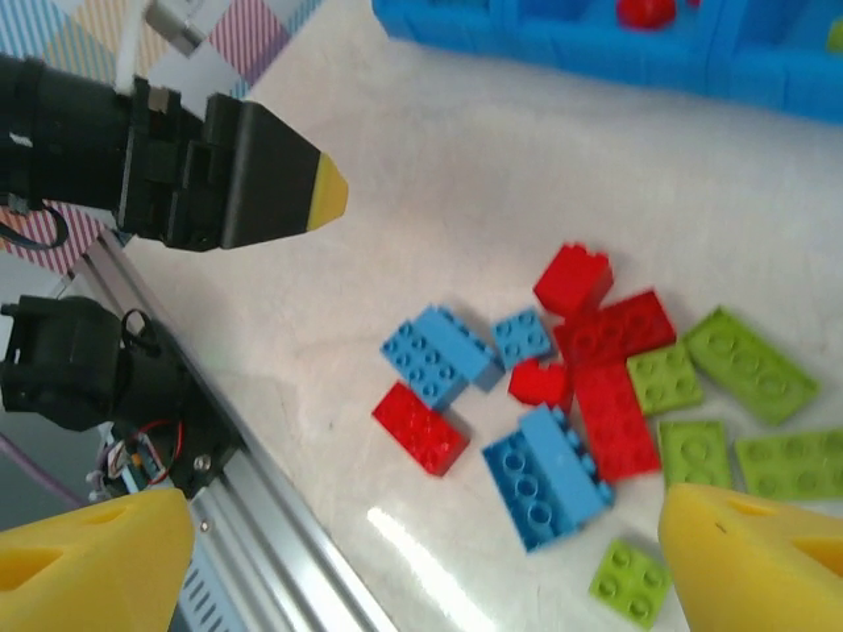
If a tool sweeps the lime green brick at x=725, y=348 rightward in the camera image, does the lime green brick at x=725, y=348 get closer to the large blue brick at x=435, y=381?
No.

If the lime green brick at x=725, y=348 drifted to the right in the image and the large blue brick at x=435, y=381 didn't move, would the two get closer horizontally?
No.

